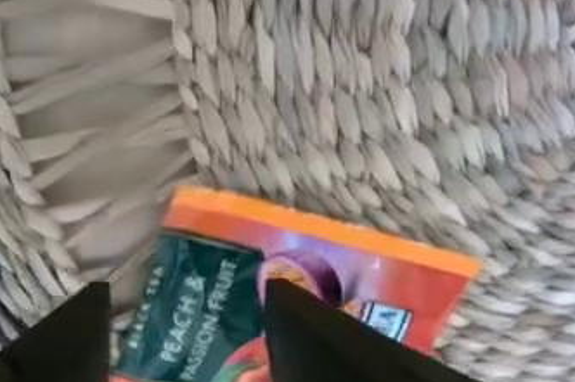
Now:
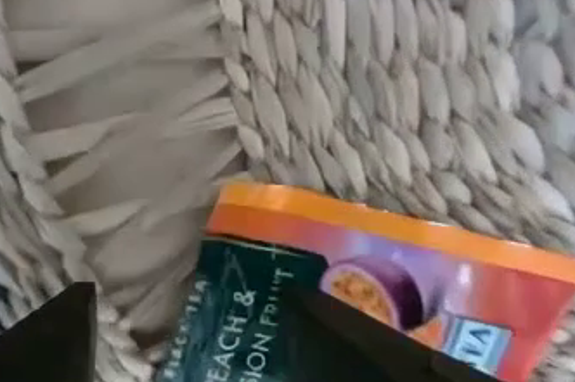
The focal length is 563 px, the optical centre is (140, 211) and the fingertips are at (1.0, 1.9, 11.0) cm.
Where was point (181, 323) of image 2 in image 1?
[142, 302]
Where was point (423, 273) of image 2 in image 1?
[342, 265]
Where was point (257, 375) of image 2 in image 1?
[205, 348]
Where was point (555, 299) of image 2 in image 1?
[450, 289]
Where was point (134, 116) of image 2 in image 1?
[104, 128]
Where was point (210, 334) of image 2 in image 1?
[167, 313]
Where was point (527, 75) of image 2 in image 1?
[423, 105]
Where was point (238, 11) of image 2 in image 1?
[188, 47]
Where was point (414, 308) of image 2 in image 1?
[335, 293]
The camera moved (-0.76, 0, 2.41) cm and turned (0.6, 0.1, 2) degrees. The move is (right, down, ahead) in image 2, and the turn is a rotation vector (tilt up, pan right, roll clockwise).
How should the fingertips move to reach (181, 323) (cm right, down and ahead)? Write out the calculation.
Match in image 1: (142, 302)
Lens distortion: small
With the camera's turn undone = (142, 302) rotated by (-0.6, -0.1, -2) degrees = (144, 308)
Parallax in x = 144 − 181 = -37 px
Pixels from centre = 144 − 140 = 4 px
Depth = (focal length × move right − pixels from centre × move ahead) / parallax = (563 × (-0.76) − 4 × 2.41) / (-37) = (-427.88 − 9.64) / (-37) = -437.52 / (-37) = 11.8 cm
Right of the camera = (x − centre x) × depth / focal length = (181 − 140) × 11.8 / 563 = 0.9 cm
Down from the camera = (y − centre y) × depth / focal length = (323 − 211) × 11.8 / 563 = 2.3 cm
Offset = (right, down, depth) − fingertips = (0.9, 2.3, 11.8) − (1.0, 1.9, 11.0) = (-0.1, 0.4, 0.8) cm
Between the fingers? maybe
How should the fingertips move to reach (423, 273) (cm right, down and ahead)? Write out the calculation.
Match in image 1: (342, 265)
Lens distortion: small
With the camera's turn undone = (342, 265) rotated by (-0.6, -0.1, -2) degrees = (343, 264)
Parallax in x = 343 − 423 = -80 px
Pixels from centre = 343 − 140 = 203 px
Depth = (focal length × move right − pixels from centre × move ahead) / parallax = (563 × (-0.76) − 203 × 2.41) / (-80) = (-427.88 − 489.23) / (-80) = -917.11 / (-80) = 11.5 cm
Right of the camera = (x − centre x) × depth / focal length = (423 − 140) × 11.5 / 563 = 5.8 cm
Down from the camera = (y − centre y) × depth / focal length = (273 − 211) × 11.5 / 563 = 1.3 cm
Offset = (right, down, depth) − fingertips = (5.8, 1.3, 11.5) − (1.0, 1.9, 11.0) = (4.8, -0.6, 0.5) cm
Between the fingers? maybe
